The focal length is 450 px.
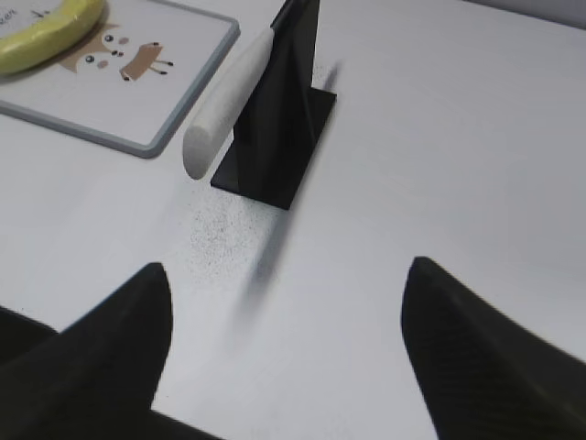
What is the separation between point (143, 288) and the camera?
0.328 ft

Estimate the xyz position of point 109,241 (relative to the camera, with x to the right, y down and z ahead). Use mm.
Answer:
(-156, 33, 380)

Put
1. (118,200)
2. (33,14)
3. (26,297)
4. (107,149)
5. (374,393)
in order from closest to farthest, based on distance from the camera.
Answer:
(374,393), (26,297), (118,200), (107,149), (33,14)

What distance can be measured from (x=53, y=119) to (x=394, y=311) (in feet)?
1.209

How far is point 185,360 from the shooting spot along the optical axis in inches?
12.95

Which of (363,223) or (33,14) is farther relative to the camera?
(33,14)

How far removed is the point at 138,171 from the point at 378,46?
0.314 metres

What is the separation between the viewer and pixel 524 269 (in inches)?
15.04

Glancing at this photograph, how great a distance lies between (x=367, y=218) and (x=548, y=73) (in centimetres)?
30.3

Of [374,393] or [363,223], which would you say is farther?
[363,223]

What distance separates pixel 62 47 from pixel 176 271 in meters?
0.297

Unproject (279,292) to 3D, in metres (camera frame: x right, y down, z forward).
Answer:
(-0.012, 0.072, 0.361)

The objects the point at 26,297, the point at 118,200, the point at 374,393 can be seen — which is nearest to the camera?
the point at 374,393

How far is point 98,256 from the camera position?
37.2cm

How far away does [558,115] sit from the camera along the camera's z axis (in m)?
0.484

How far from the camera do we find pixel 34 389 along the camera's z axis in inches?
2.66

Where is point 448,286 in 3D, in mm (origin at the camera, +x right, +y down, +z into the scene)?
(34, 18, 100)

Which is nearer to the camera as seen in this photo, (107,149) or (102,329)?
(102,329)

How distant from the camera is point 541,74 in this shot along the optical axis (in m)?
0.521

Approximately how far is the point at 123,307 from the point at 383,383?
276 millimetres

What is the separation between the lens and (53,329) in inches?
13.25

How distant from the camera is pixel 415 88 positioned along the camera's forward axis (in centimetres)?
50.0
